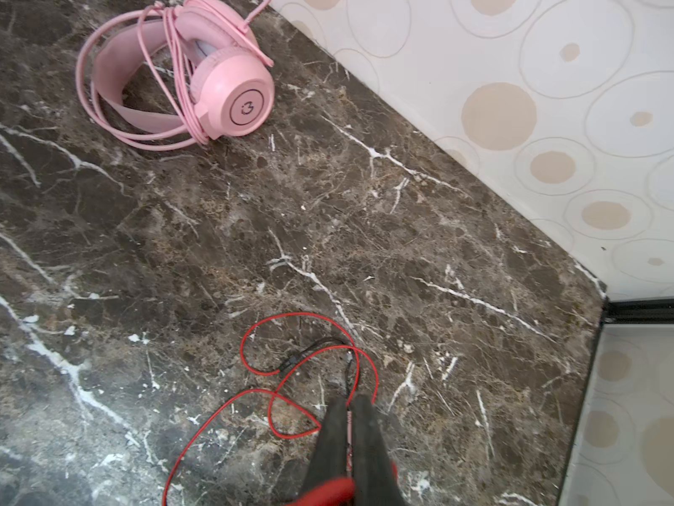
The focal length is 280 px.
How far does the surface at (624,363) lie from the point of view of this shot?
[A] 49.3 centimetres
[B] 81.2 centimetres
A
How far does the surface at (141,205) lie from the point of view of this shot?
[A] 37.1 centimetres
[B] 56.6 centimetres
A
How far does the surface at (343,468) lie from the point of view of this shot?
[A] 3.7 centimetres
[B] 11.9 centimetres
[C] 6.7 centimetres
C
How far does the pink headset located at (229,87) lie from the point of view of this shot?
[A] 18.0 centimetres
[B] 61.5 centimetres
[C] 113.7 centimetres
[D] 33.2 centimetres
D
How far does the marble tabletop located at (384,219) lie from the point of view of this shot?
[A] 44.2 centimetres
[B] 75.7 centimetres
A
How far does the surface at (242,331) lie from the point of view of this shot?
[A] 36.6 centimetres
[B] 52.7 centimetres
A
